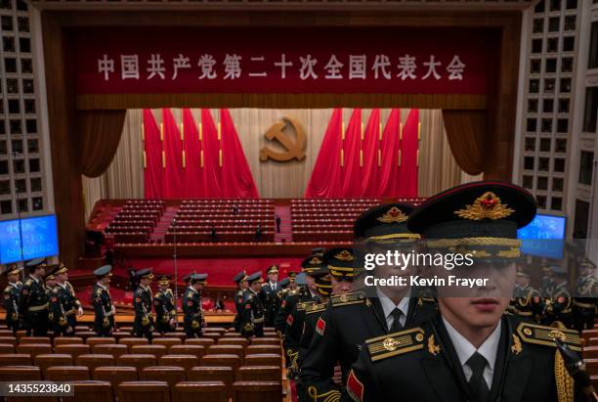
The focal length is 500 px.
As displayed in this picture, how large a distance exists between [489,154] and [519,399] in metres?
10.7

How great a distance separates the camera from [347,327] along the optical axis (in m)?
2.31

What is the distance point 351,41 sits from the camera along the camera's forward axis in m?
10.9

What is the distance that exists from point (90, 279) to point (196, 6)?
6.42 m

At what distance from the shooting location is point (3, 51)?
10.2 m

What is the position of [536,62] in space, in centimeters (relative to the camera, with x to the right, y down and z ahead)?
(488, -285, 1035)

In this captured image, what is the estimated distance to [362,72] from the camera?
431 inches

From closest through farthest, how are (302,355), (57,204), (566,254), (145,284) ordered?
(302,355)
(145,284)
(566,254)
(57,204)

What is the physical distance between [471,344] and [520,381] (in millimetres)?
169

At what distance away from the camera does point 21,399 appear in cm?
383

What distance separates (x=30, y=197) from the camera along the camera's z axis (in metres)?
11.0

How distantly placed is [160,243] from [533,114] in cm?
989

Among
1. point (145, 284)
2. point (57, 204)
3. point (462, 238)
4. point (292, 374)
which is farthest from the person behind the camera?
point (57, 204)

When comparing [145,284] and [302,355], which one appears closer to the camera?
[302,355]

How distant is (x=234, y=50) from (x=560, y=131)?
6.92 meters

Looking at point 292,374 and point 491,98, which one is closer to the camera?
point 292,374

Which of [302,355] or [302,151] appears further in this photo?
[302,151]

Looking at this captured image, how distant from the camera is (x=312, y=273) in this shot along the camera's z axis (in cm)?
407

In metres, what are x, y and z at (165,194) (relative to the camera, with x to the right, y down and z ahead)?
(-5.35, -0.27, 20.23)

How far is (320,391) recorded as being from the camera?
2123mm

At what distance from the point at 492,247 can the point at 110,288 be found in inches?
460

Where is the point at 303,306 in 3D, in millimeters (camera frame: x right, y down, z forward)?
(33, 803, 3838)

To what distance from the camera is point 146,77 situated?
1091cm
